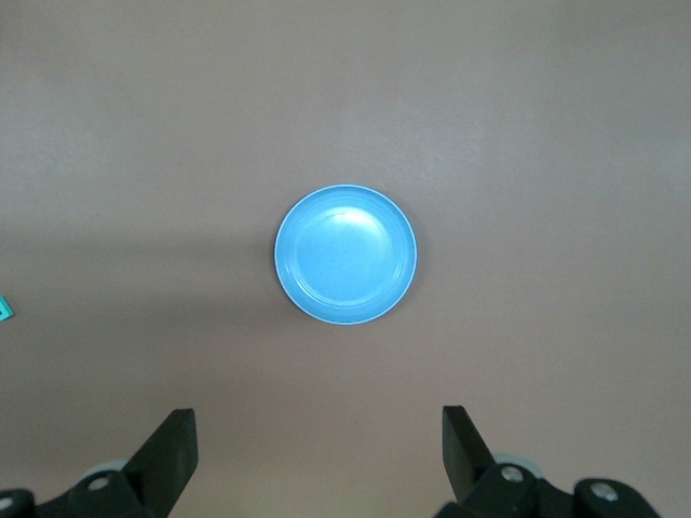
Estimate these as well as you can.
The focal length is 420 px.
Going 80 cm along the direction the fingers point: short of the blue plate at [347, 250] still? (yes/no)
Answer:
no
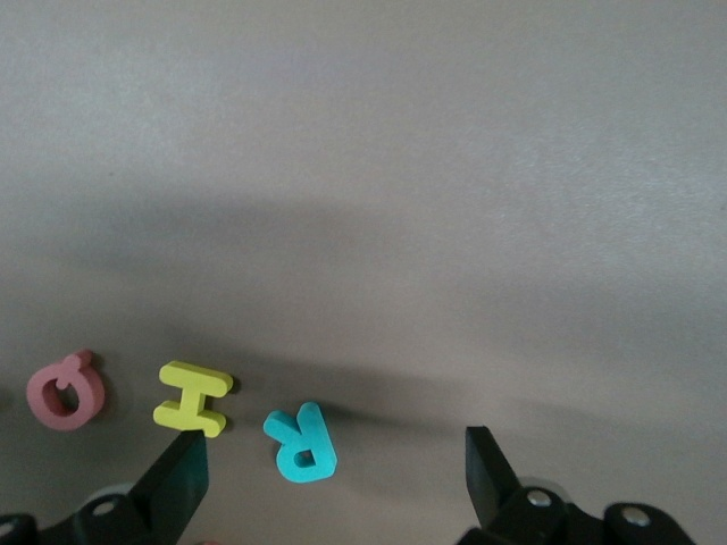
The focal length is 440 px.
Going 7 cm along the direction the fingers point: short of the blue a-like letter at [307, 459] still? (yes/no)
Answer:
no
